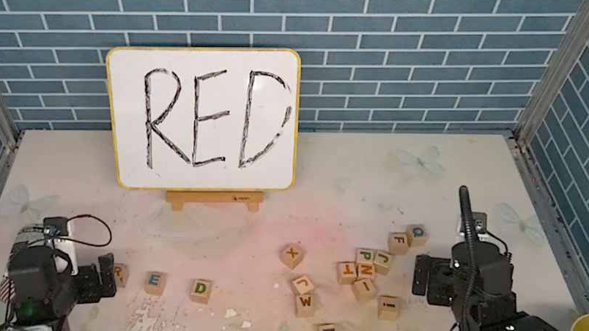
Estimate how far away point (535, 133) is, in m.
1.243
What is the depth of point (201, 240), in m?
1.058
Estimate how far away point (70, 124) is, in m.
1.254
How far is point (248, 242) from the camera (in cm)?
105.3
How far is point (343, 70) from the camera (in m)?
1.138
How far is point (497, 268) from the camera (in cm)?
65.1
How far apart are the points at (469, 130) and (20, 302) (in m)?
1.034
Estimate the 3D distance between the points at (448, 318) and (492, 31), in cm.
56.6
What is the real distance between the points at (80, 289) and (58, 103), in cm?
53.2
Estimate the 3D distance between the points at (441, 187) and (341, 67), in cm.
34.0
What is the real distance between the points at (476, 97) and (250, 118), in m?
0.547
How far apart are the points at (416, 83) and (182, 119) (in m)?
0.522
